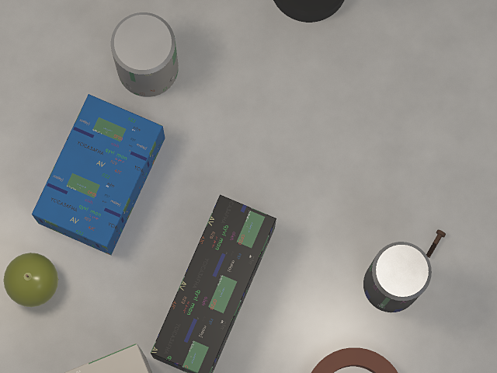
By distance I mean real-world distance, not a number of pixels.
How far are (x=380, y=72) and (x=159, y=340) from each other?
42.9 centimetres

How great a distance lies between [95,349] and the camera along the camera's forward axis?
1.769m

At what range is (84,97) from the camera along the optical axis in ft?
5.999

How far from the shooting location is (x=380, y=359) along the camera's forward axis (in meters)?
1.747

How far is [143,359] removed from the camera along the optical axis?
1589 mm

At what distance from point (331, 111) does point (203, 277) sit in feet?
0.887

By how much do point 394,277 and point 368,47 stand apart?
32.3 cm

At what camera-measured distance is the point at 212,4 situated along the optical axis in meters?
1.853

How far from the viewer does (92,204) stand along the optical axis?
1737 mm

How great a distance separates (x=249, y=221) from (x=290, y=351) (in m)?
0.167

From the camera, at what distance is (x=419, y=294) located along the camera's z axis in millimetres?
1666

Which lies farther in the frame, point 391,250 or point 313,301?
point 313,301

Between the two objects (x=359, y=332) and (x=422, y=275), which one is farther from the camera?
(x=359, y=332)

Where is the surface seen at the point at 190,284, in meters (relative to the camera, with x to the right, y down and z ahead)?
(-0.066, 0.110, 1.714)

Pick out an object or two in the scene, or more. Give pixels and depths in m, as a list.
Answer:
- bolt (436, 242): 1.790 m

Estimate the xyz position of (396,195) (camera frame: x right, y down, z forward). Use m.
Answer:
(0.177, 0.011, 1.809)

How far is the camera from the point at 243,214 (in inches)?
68.12

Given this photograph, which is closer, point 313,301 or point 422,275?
point 422,275
